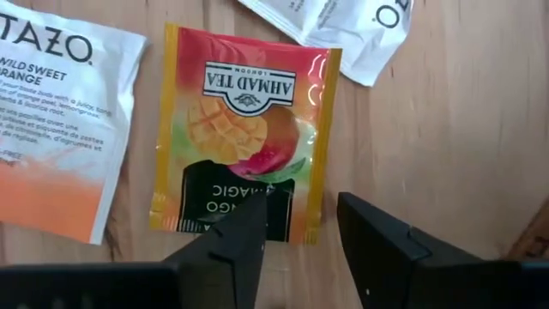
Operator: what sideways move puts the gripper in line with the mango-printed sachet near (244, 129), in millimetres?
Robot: left by 24
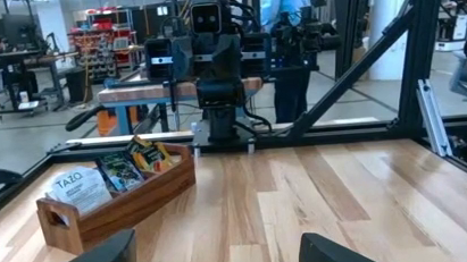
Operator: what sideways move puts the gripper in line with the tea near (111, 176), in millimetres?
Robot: left by 124
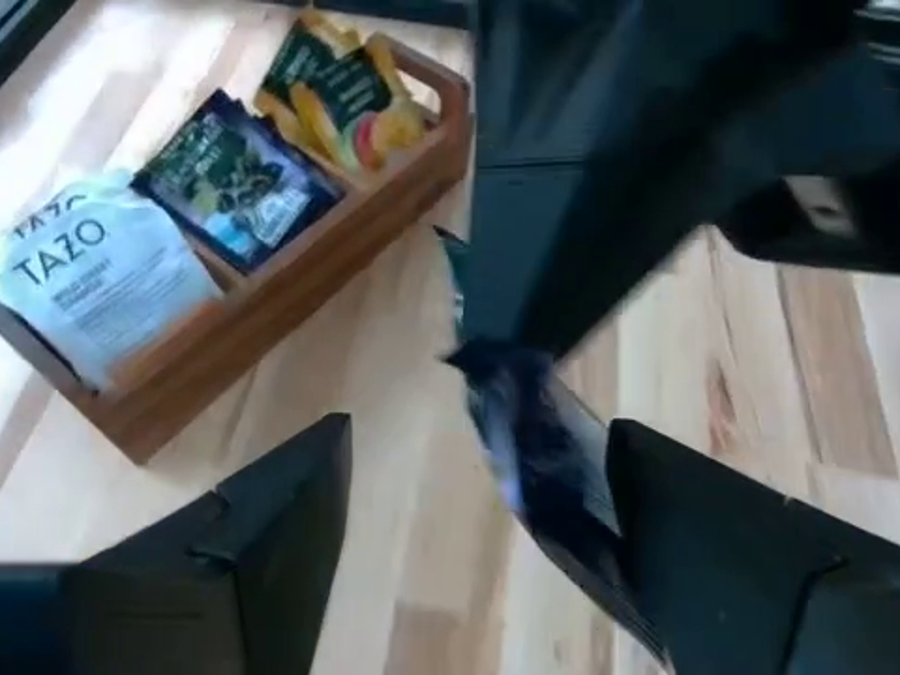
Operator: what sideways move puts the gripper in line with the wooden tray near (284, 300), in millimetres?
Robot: left by 84
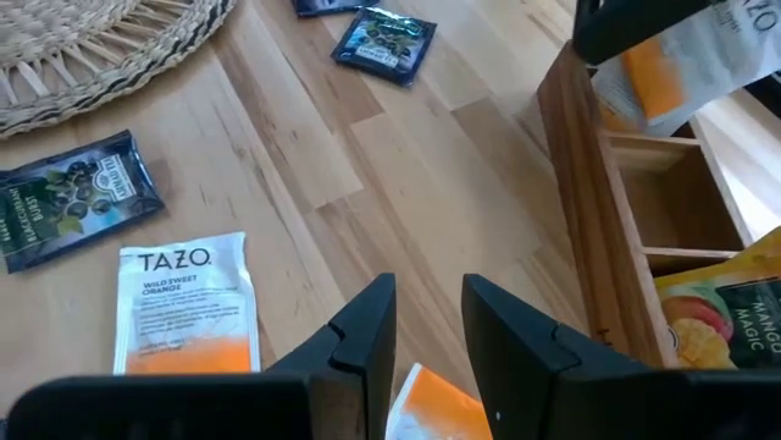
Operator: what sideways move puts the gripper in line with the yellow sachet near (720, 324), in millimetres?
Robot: right by 148
